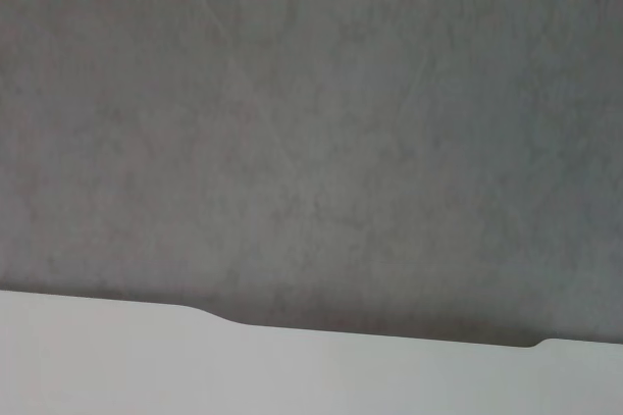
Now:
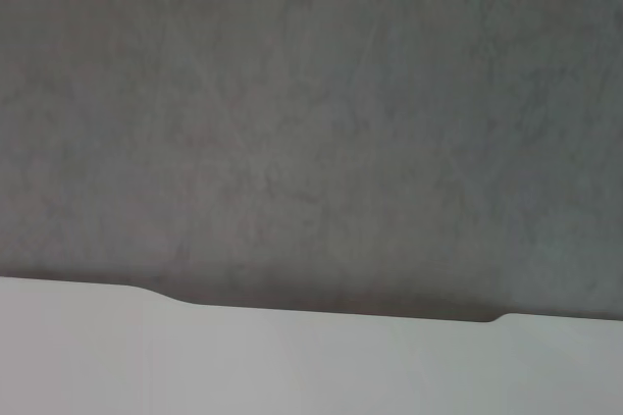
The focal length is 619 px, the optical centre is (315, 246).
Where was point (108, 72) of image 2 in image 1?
[172, 105]
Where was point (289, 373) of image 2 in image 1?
[335, 394]
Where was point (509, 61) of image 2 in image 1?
[553, 93]
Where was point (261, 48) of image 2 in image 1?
[314, 82]
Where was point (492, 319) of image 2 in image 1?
[533, 344]
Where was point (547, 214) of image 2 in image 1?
[588, 241]
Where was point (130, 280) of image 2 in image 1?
[183, 300]
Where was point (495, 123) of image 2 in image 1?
[538, 152]
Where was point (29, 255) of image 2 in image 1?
[91, 275]
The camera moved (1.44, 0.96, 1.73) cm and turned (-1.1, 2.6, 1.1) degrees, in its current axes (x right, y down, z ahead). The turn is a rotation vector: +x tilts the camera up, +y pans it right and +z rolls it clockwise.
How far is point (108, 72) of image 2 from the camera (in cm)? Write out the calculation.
Match in image 1: (172, 105)
Lens distortion: small
Corrected for the turn = (172, 105) rotated by (1.1, -2.6, -1.1) degrees = (138, 94)
Shift in x = 138 - 108 = 30 px
Pixels from centre = 138 - 315 = -177 px
Depth = (focal length × move right - pixels from centre × move ahead) / shift = (619 × 1.44 - (-177) × 1.73) / 30 = (891.36 - (-306.21)) / 30 = 1197.57 / 30 = 39.9 cm
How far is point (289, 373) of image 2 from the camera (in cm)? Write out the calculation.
Match in image 1: (335, 394)
Lens distortion: small
Corrected for the turn = (335, 394) rotated by (1.1, -2.6, -1.1) degrees = (310, 381)
Shift in x = 310 - 289 = 21 px
Pixels from centre = 310 - 315 = -5 px
Depth = (focal length × move right - pixels from centre × move ahead) / shift = (619 × 1.44 - (-5) × 1.73) / 21 = (891.36 - (-8.65)) / 21 = 900.01 / 21 = 42.9 cm
